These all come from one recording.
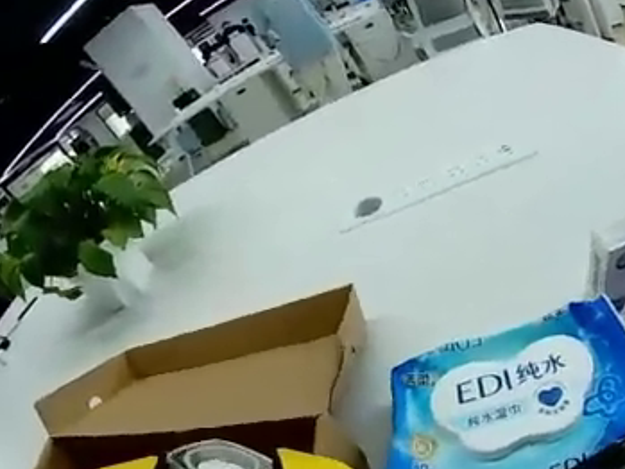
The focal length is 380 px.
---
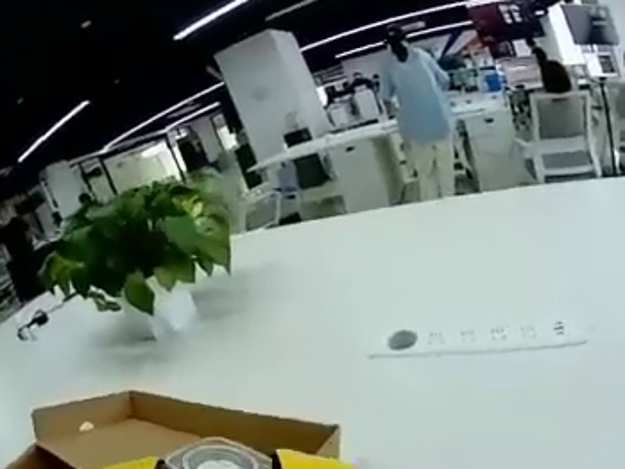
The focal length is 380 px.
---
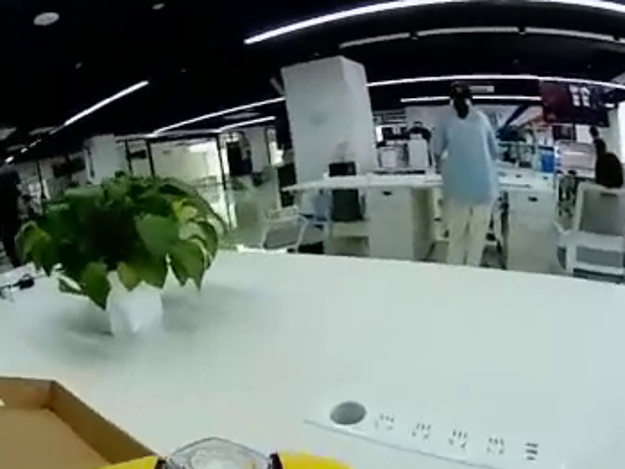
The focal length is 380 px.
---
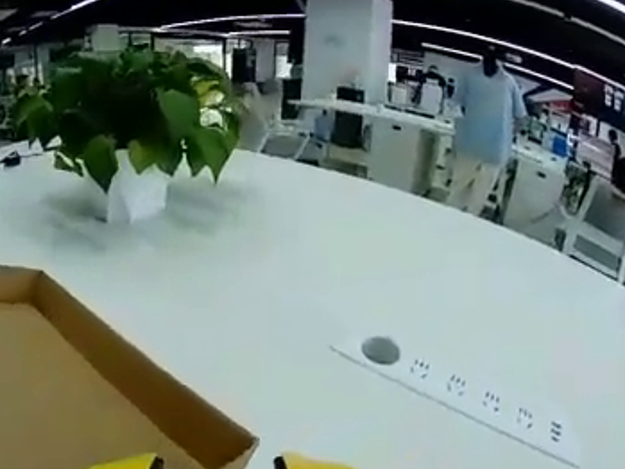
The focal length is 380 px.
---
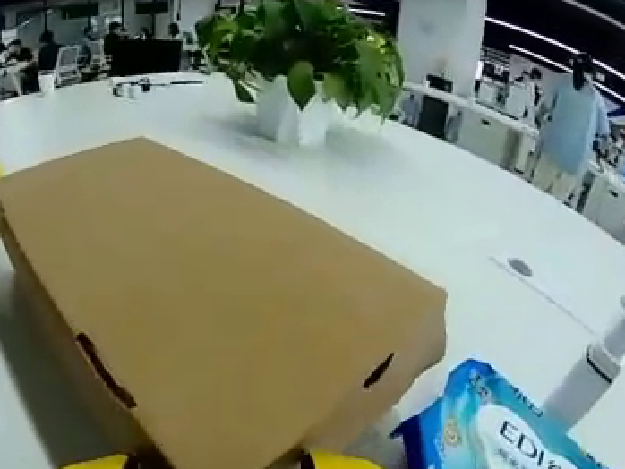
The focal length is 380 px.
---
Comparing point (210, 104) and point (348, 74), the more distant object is point (210, 104).
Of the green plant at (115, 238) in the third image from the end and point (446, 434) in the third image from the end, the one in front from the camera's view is point (446, 434) in the third image from the end.
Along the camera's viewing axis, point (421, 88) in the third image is 236.9 in out.
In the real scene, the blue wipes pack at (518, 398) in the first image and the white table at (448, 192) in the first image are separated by 11.8 in, point to point.
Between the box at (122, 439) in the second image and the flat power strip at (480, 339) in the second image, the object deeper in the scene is the flat power strip.
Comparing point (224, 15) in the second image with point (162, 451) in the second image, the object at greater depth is point (224, 15) in the second image.
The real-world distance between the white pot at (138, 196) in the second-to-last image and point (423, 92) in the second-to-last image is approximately 194.4 in.
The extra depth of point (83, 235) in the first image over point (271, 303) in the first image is 3.4 in.
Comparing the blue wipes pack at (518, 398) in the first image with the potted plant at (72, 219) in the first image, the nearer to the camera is the blue wipes pack.
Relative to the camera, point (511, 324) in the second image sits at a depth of 16.8 in.
